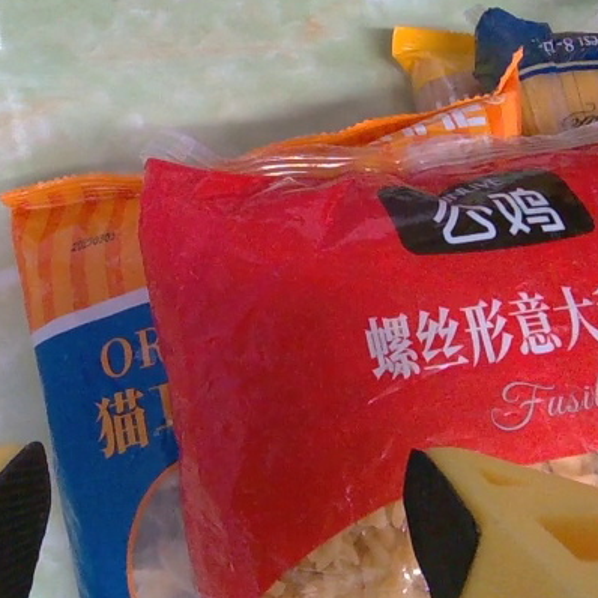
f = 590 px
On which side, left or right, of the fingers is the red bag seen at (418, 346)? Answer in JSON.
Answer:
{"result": "right"}
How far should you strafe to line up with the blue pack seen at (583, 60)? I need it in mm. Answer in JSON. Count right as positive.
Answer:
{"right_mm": 124}
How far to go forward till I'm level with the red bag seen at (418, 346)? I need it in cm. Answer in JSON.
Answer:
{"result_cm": 3.2}
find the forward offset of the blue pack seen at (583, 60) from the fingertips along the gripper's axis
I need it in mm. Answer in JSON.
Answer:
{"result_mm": 149}
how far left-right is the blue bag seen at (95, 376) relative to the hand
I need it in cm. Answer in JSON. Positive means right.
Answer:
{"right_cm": -3.8}
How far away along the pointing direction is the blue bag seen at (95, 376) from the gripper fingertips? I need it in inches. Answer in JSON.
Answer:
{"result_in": 2.3}
